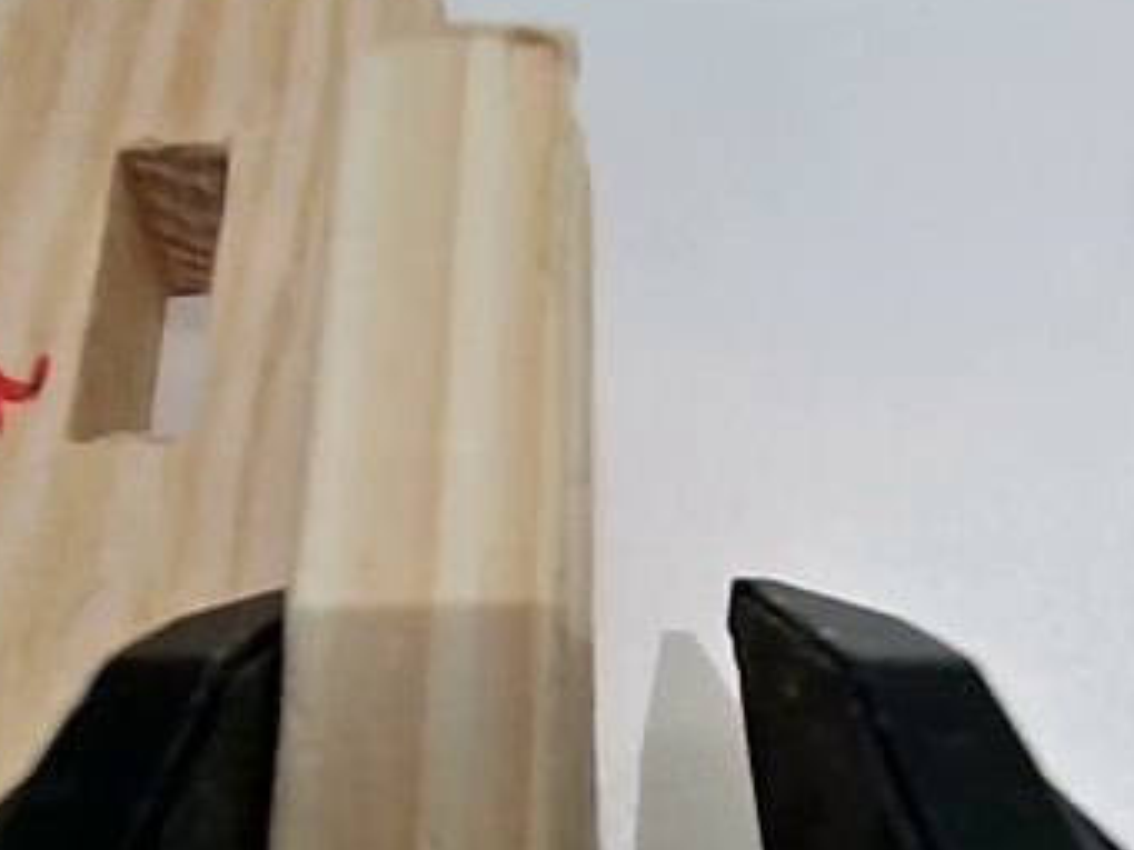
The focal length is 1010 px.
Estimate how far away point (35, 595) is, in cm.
10.2
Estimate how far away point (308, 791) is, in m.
0.07
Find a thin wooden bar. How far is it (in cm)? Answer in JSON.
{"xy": [441, 321], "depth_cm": 9.1}
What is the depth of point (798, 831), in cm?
8.2
